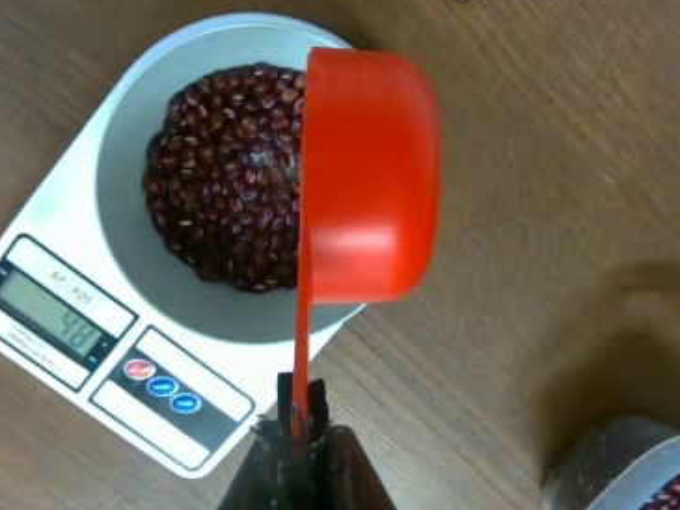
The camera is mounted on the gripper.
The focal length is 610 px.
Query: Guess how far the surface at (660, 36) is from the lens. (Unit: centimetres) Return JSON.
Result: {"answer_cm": 31.2}
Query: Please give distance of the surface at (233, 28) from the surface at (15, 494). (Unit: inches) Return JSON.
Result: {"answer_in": 11.0}
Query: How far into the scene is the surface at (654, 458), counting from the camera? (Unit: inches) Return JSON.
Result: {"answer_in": 11.1}
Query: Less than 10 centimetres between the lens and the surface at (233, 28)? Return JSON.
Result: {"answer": false}
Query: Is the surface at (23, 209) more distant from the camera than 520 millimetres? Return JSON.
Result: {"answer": false}
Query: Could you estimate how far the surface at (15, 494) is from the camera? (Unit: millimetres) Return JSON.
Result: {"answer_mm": 327}
